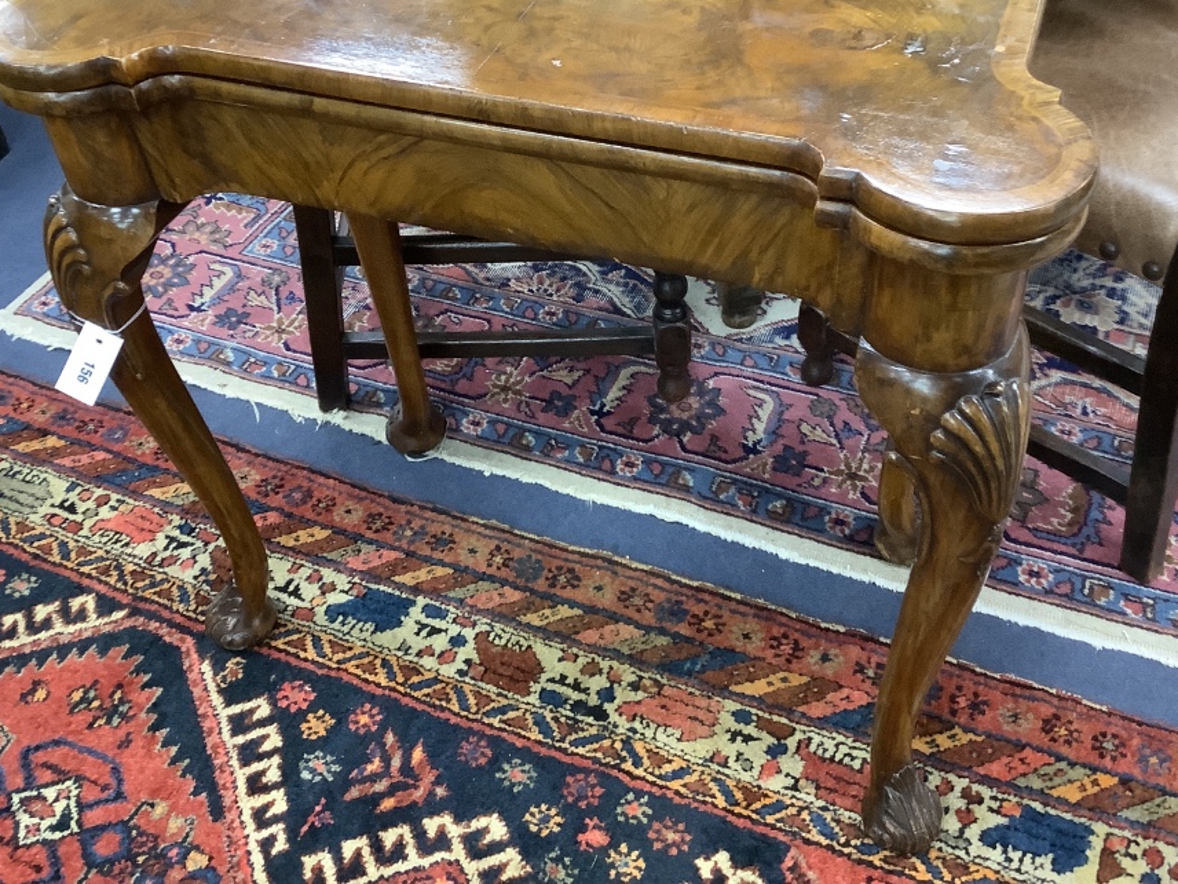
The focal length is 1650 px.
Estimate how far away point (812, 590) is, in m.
1.778
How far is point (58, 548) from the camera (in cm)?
187.1
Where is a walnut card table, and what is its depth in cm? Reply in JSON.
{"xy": [593, 145], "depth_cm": 115.9}
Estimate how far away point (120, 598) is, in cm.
180.8
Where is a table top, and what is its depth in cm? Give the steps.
Position in the image: (603, 25)
Opposite edges: (3, 0), (1085, 135)
Size in the image = √((1085 − 3)² + (135 − 0)²) = 1090 px
Real size ≈ 83.4 cm
Depth = focal length × real size / size in the image = 1650 × 83.4 / 1090 = 126.2 cm
